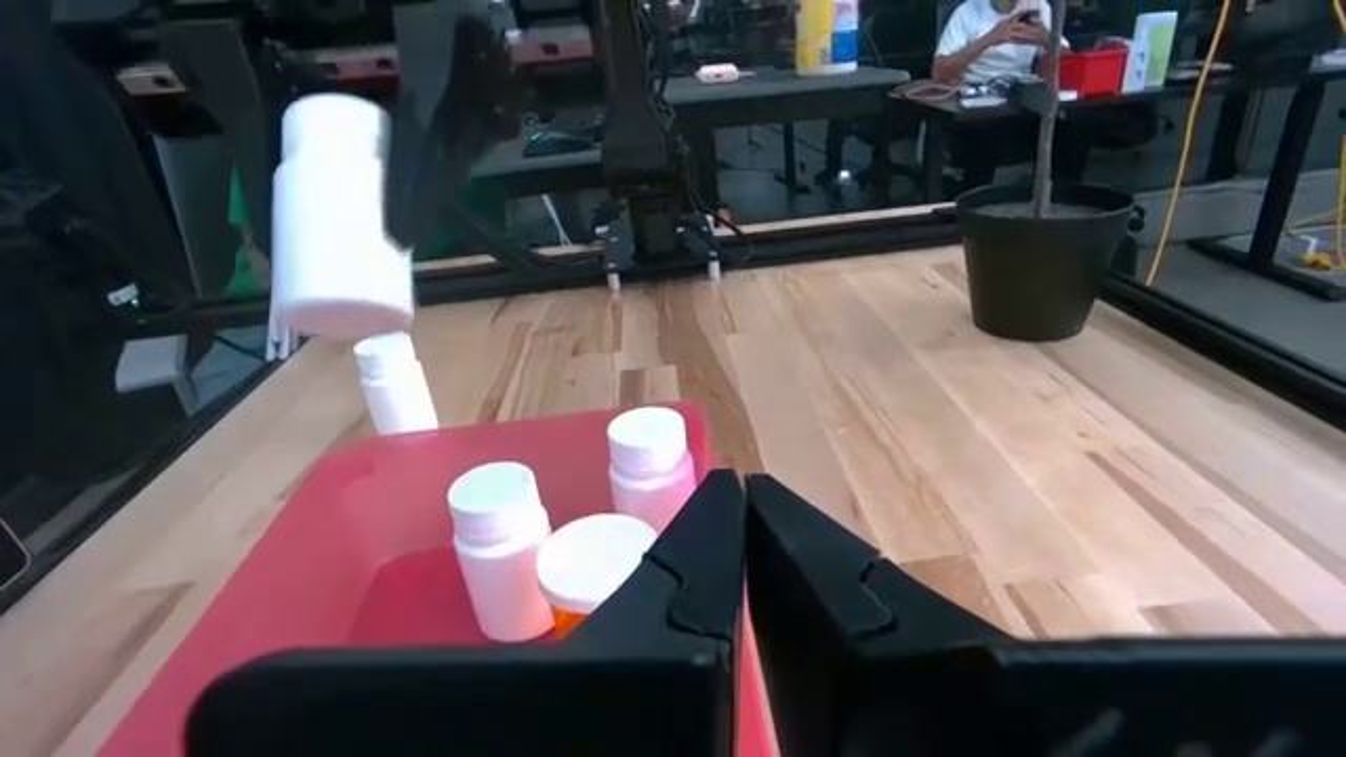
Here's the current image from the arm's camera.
Query: With y growing downward, would a filter keeping objects whose y is greater than the y of the pill bottle at pixel 592,556 keep the white cap at pixel 646,432?
Result: no
Query: When a scanner sweeps this picture from top to bottom, does it reach the pill bottle at pixel 592,556 earlier than the white cap at pixel 646,432?
Result: no
